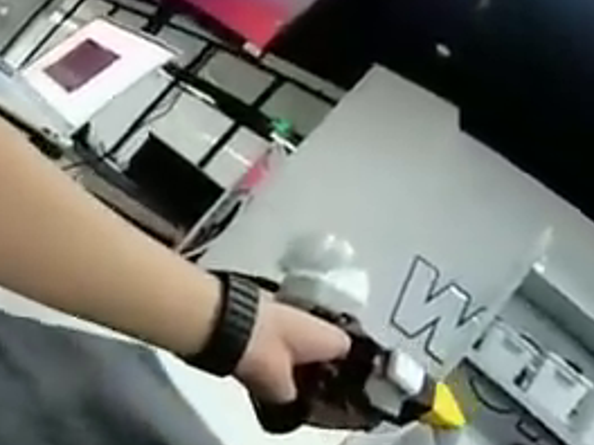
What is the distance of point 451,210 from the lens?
9.774ft

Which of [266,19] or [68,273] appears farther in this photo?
[266,19]

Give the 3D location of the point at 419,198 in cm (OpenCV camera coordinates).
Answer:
(79.6, -16.7, 303.2)

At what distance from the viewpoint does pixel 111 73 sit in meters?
0.768

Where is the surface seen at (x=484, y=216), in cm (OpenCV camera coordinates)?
(121.4, -6.6, 292.1)

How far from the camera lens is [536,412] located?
1875mm

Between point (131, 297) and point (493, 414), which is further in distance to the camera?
point (493, 414)

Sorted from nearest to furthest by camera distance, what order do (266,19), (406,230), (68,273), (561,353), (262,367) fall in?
(68,273) → (262,367) → (266,19) → (561,353) → (406,230)

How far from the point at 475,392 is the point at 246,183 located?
196.0 cm

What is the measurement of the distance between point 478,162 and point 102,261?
3.142 metres

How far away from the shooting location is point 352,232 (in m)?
3.025

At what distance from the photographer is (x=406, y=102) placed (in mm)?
3229

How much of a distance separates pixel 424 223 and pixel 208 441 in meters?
2.749

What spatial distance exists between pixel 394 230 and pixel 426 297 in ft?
1.562

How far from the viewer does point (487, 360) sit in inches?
86.57

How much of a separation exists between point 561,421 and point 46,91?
231.6cm

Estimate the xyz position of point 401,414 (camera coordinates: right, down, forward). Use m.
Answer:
(0.077, 0.136, 0.315)

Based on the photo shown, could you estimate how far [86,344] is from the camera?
1.314 ft

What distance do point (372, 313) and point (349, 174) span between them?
36.46 inches

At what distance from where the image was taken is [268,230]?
10.121ft

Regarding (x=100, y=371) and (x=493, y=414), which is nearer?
(x=100, y=371)

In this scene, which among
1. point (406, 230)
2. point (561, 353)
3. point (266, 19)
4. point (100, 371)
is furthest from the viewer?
point (406, 230)

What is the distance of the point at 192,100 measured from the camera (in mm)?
4342
